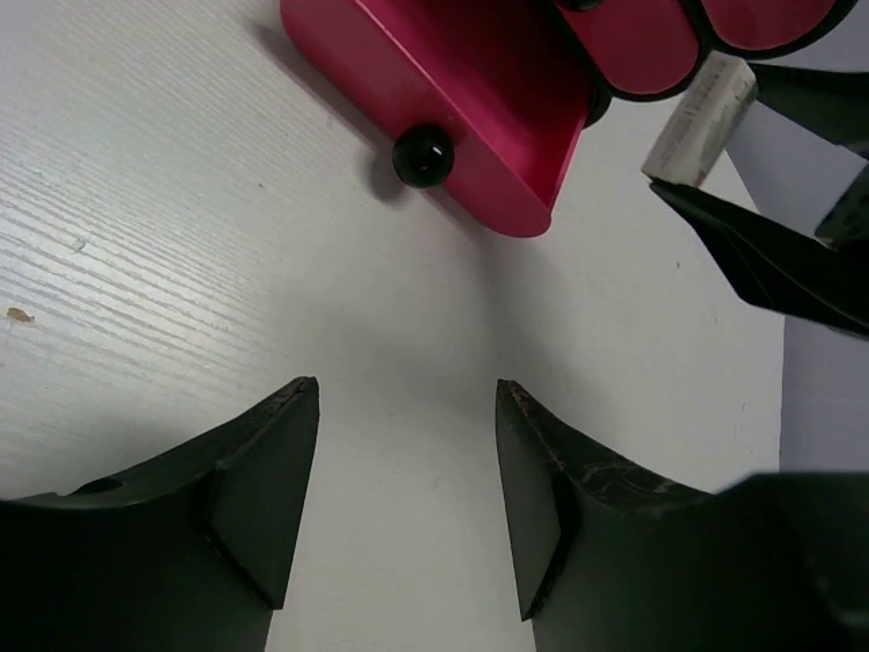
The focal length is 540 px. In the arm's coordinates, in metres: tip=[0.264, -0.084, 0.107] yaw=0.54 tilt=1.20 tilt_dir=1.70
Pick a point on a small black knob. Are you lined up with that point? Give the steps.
Small black knob: at (424, 156)
Where the gripper would land if lowered straight down: (242, 394)
Gap right in the image ≈ 0.066 m
Gap up in the image ≈ 0.113 m
Image right, in the arm's axes = (cos(yaw), sin(yaw)) = (cos(0.54), sin(0.54)) = (0.858, 0.514)
Image up, in the arm's axes = (-sin(yaw), cos(yaw)) = (-0.514, 0.858)
Move = gap right * image right + gap up * image up = 0.066 * (0.858, 0.514) + 0.113 * (-0.514, 0.858) = (-0.001, 0.131) m
Target = tip + move = (0.264, -0.084) + (-0.001, 0.131) = (0.263, 0.047) m
Distance to move = sqrt((-0.001)^2 + 0.131^2) = 0.131 m
Lined up (within 0.02 m)? 0.131 >= 0.02, so no
